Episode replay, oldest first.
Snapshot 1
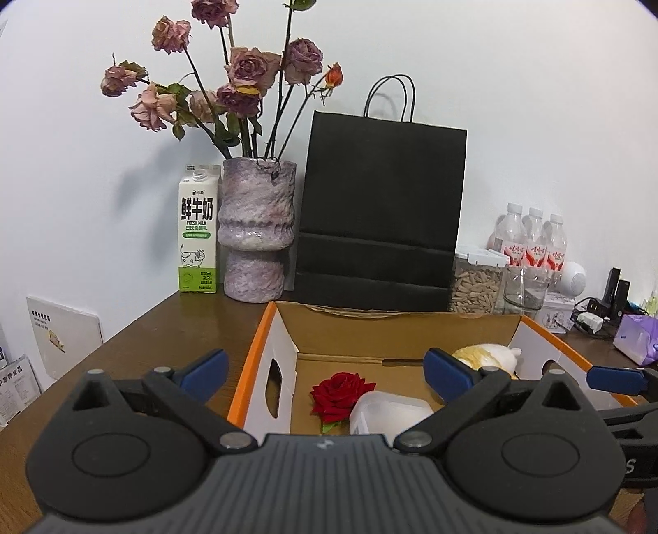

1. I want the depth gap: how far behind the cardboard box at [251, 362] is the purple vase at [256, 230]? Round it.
Close to 0.26 m.
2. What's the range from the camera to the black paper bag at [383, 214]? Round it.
Estimated at 0.47 m.
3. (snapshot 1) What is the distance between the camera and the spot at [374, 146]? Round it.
Roughly 0.45 m from the viewpoint.
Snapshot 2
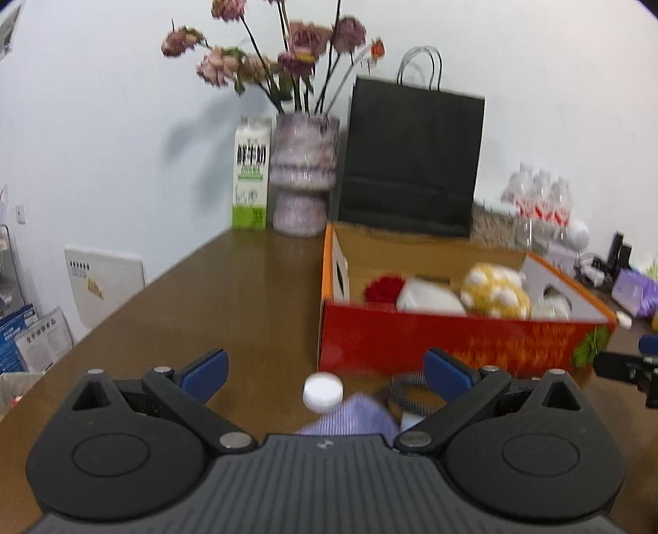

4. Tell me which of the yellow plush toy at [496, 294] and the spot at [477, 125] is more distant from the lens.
The farther one is the spot at [477, 125].
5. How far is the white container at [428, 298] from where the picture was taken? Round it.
Roughly 0.29 m from the viewpoint.
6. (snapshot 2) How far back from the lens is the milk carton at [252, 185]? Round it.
It's 0.60 m away.
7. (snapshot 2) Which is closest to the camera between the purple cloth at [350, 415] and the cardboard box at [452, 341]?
The purple cloth is nearer.
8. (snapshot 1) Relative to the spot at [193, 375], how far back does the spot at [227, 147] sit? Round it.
Around 0.35 m, I think.
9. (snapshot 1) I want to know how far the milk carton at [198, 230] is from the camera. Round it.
0.51 m.
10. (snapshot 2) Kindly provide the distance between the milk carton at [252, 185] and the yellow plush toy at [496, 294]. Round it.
About 0.49 m.
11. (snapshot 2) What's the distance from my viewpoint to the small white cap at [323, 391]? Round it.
It's 0.22 m away.
